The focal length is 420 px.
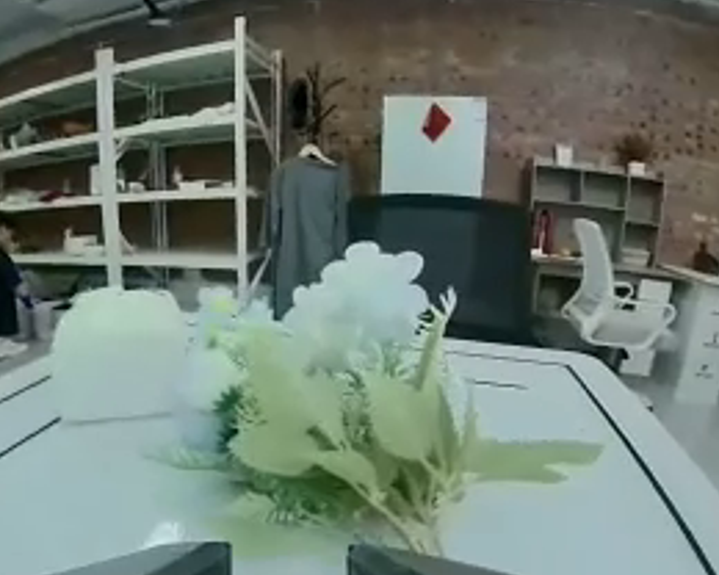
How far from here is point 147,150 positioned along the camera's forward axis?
9.452 ft

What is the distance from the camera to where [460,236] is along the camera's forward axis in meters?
1.100

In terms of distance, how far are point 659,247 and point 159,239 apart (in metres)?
3.509

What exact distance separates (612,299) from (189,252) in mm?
2682

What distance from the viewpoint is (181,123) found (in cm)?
233.6

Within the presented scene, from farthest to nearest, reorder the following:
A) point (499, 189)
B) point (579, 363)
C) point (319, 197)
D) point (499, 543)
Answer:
1. point (499, 189)
2. point (319, 197)
3. point (579, 363)
4. point (499, 543)

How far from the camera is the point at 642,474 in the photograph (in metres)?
0.242

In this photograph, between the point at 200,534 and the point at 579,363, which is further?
the point at 579,363

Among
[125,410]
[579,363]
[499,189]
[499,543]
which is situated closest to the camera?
[499,543]

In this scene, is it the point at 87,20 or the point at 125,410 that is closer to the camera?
the point at 125,410

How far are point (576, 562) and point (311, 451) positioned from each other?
0.468 feet

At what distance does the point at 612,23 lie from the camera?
241.4 cm

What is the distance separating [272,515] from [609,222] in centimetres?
293.9

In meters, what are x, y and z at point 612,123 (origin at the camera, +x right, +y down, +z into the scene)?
(1.635, -1.068, 2.524)

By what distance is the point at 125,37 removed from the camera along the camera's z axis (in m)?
2.848

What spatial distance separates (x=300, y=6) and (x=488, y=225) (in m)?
2.495

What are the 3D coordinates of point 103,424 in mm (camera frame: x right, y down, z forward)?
(-181, 96, 251)

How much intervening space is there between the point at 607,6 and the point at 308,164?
7.377ft

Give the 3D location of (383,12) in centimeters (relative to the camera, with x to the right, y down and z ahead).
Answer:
(20.6, -184.1, 262.5)

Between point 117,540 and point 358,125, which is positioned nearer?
point 117,540

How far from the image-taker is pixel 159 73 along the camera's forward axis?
2427mm

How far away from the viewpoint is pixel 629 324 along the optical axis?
193.5cm

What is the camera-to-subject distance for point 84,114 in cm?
290.7
